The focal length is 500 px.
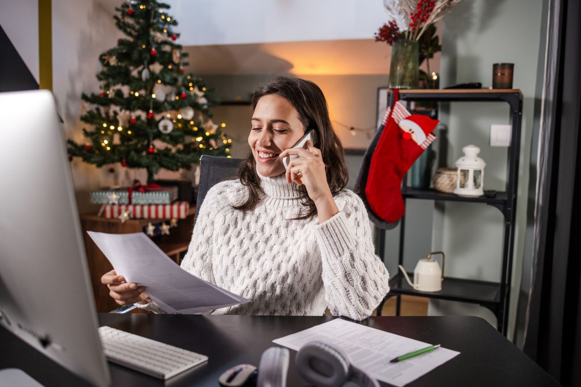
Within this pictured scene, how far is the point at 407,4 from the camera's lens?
96.4 inches

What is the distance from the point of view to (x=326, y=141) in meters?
1.47

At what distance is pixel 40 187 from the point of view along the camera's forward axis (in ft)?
1.51

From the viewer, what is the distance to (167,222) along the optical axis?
352 centimetres

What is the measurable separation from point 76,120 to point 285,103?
262 centimetres

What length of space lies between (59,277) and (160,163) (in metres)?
3.00

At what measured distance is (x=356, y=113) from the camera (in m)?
5.36

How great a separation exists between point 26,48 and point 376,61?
296 centimetres

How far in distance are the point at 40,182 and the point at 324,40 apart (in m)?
3.74

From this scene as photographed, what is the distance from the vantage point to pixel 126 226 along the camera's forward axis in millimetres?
3244

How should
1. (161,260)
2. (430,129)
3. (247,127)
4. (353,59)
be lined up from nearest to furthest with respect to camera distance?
(161,260)
(430,129)
(353,59)
(247,127)

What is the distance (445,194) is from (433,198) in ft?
0.21

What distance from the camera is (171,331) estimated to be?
947 mm

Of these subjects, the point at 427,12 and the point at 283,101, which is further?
the point at 427,12

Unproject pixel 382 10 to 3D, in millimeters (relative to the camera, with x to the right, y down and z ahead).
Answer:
(668, -1329, 3668)

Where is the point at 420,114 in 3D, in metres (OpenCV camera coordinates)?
(0.68, -0.41, 2.63)

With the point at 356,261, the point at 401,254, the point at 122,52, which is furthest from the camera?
the point at 122,52

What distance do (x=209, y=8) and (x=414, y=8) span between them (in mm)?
2156

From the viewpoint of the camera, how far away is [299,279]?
4.33 feet

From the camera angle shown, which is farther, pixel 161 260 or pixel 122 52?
pixel 122 52

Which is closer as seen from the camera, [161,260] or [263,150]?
[161,260]

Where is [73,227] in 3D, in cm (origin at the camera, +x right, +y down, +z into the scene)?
(-19, 3, 44)

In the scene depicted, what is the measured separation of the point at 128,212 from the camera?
3242mm
